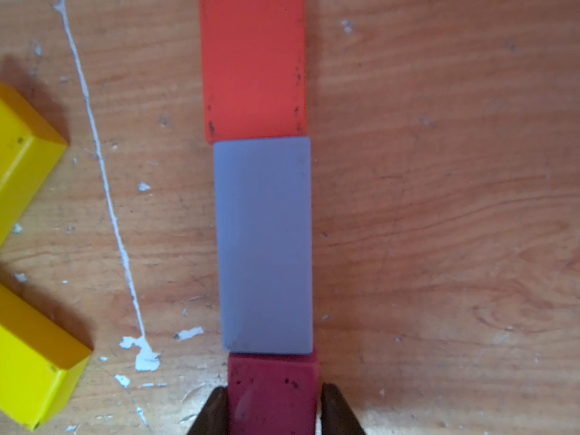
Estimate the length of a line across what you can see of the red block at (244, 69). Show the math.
True size ≈ 3.0 cm
Edge pixels: (202, 71), (305, 68)
Size in the image = √((305 - 202)² + (71 - 68)²) = 103 px
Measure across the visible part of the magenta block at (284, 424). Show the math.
True size ≈ 2.6 cm
Edge pixels: (229, 424), (315, 424)
Size in the image = 315 - 229 = 86 px
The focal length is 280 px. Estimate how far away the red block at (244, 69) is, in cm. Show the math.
Depth = focal length × true size / size in the image = 280 × 3.0 / 103 = 8.2 cm
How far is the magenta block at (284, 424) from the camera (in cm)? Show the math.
Depth = focal length × true size / size in the image = 280 × 2.6 / 86 = 8.5 cm
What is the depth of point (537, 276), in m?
0.090
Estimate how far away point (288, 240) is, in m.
0.083
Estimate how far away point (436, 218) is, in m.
0.092
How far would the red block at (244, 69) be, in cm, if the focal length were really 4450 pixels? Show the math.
Depth = focal length × true size / size in the image = 4450 × 3.0 / 103 = 129.6 cm
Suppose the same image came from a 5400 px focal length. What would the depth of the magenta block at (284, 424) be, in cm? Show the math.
Depth = focal length × true size / size in the image = 5400 × 2.6 / 86 = 163.3 cm
